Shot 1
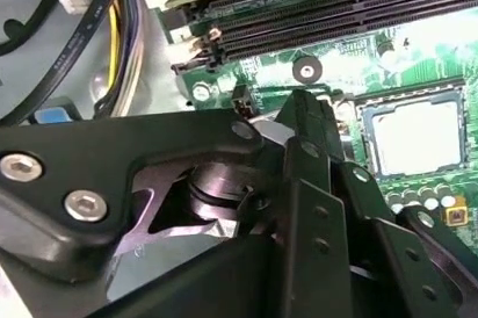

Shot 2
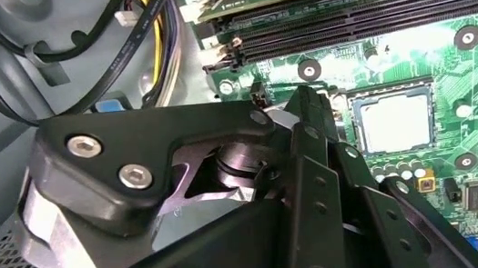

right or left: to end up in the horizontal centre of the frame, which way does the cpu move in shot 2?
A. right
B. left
B.
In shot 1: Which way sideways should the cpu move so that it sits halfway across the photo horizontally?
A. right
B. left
B.
